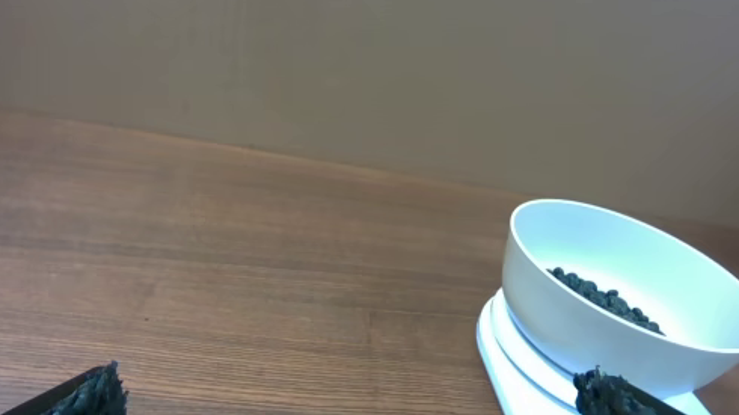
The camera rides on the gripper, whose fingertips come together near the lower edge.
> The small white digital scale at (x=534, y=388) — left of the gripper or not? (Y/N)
N
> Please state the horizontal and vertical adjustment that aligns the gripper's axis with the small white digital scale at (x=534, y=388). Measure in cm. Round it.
right by 11 and down by 16
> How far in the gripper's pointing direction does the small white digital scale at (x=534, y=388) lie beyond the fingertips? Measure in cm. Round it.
17
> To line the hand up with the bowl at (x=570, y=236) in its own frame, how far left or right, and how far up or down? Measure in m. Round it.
right by 0.17 and down by 0.11
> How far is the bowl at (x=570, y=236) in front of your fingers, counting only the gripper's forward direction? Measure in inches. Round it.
11
